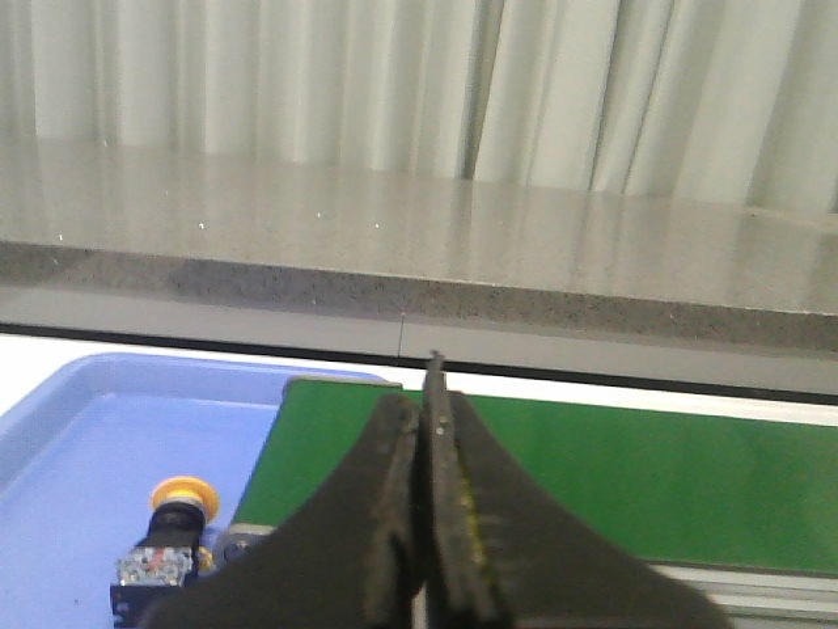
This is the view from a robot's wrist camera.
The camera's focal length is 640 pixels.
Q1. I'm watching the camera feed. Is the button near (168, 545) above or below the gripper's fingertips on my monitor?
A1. below

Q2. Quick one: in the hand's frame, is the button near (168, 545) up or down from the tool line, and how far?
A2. down by 17.1 centimetres

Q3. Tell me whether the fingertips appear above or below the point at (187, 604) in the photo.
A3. above

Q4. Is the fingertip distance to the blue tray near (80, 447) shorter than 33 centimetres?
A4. nope

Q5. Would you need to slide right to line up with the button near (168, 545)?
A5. nope

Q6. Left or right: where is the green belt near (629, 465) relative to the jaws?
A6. right

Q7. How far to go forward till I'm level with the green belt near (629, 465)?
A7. 22.5 centimetres

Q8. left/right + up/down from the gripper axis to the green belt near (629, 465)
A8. right by 12.8 centimetres / down by 16.1 centimetres

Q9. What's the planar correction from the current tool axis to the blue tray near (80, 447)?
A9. left by 23.2 centimetres / down by 19.1 centimetres

